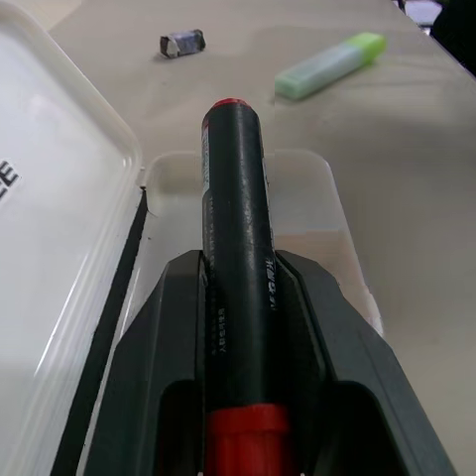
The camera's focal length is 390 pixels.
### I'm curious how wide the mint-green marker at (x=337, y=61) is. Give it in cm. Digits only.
2.3

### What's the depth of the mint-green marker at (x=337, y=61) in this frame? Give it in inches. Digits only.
10.6

